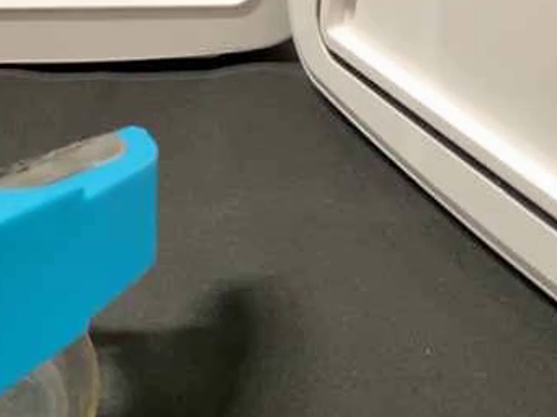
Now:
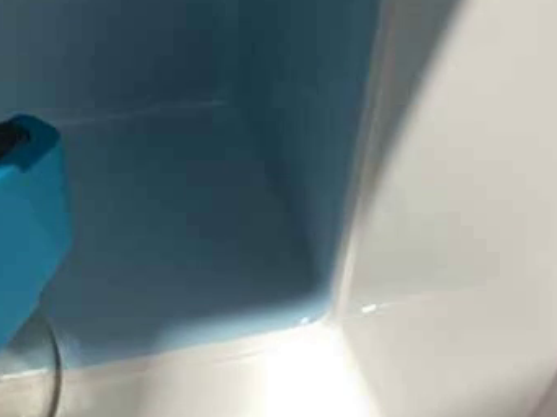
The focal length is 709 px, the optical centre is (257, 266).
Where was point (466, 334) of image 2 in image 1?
out of view
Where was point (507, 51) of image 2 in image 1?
out of view
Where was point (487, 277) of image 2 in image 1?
out of view
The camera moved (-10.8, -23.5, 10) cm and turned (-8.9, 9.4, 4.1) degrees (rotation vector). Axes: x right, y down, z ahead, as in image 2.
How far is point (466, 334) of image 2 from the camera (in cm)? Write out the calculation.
Match in image 1: out of view, so can't triangulate
Depth ≈ 15.9 cm
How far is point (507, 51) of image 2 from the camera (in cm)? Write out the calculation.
Match in image 1: out of view, so can't triangulate
Depth ≈ 13.2 cm
